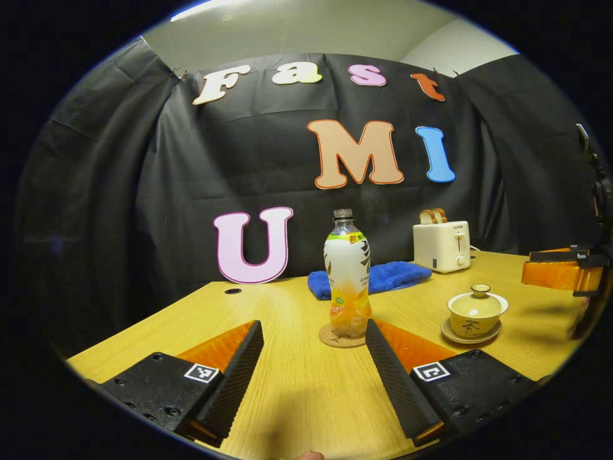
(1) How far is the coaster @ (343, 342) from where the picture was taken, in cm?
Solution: 25.3
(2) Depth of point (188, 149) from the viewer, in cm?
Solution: 67.2
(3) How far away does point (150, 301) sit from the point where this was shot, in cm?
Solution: 61.7
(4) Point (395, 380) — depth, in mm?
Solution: 64
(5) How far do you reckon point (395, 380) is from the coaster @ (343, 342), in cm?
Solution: 21.7
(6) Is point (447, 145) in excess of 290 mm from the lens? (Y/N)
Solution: Y
